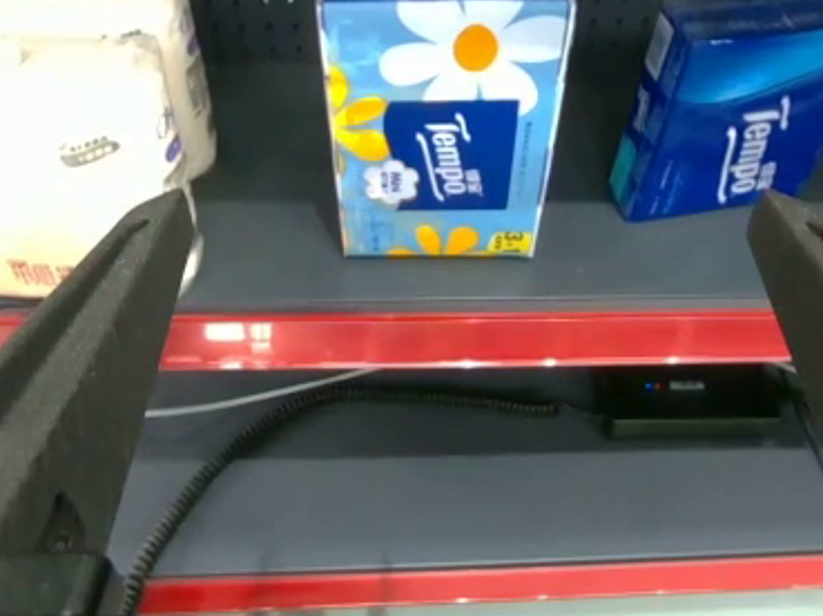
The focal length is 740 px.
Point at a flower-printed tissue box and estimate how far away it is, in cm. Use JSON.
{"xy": [444, 14], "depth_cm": 38.1}
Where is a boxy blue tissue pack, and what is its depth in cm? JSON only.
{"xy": [761, 61], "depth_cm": 45.1}
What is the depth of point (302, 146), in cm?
59.9
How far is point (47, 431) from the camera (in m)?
0.076
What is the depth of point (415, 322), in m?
0.491
